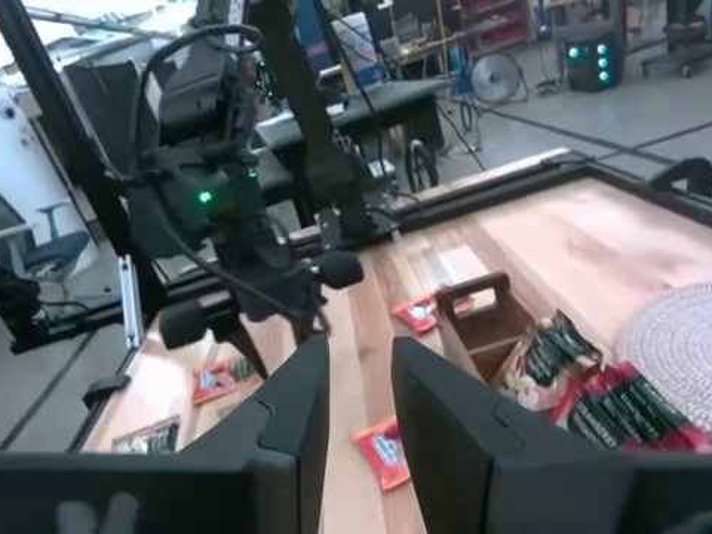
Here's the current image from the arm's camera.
What's the distance to the point at column 211, row 156 from the camera position?
[a] 218 mm [b] 611 mm [c] 130 mm [d] 365 mm

d

Say the depth of the point at column 444, row 441.
[a] 76 mm [b] 149 mm [c] 292 mm

a

does the point at column 684, row 54 sit closer to the lens than the point at column 668, row 381 does
[a] No [b] Yes

a

